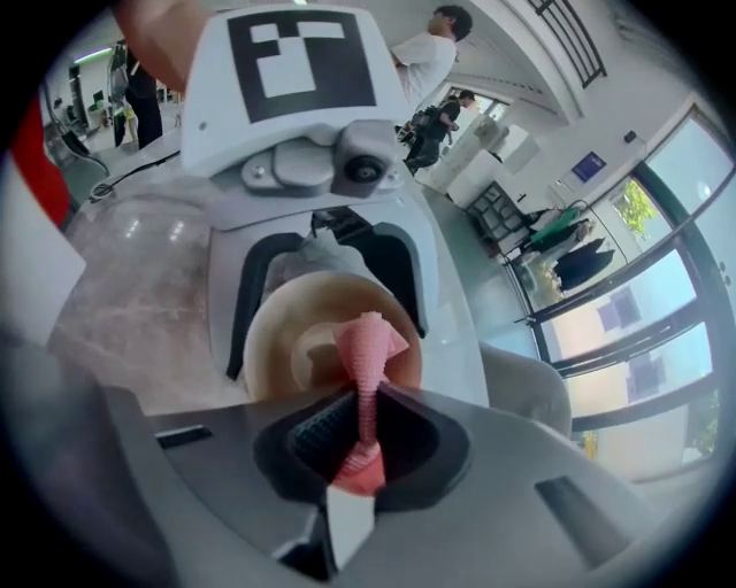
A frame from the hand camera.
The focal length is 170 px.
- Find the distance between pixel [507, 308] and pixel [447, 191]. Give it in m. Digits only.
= 2.429
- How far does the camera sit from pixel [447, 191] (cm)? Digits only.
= 291.2
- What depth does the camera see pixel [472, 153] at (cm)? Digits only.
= 232.9
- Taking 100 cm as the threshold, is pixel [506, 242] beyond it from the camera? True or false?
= True
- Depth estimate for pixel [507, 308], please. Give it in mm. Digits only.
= 1922
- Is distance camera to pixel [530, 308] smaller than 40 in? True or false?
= False
